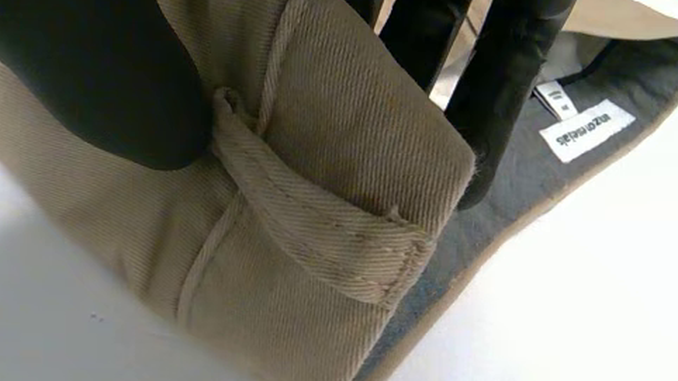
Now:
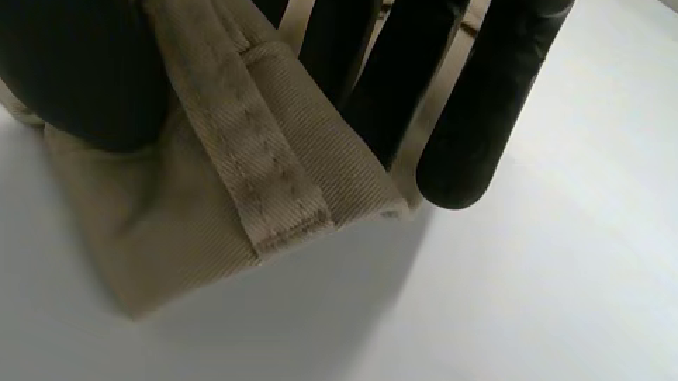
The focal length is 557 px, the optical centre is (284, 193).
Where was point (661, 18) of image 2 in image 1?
out of view
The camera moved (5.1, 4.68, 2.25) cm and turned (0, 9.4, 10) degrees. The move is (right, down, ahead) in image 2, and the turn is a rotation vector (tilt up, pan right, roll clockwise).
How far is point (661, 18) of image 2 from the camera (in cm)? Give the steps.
In image 1: out of view, so can't triangulate
Depth ≈ 54.8 cm
